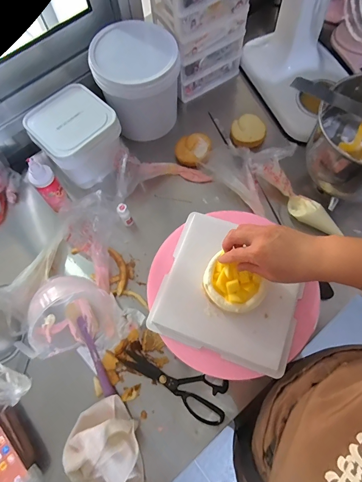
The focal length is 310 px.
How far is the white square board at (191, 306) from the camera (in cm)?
52.0
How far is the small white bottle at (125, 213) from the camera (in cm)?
69.6
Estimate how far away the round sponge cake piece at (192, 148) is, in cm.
77.8
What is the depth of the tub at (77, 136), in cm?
74.2
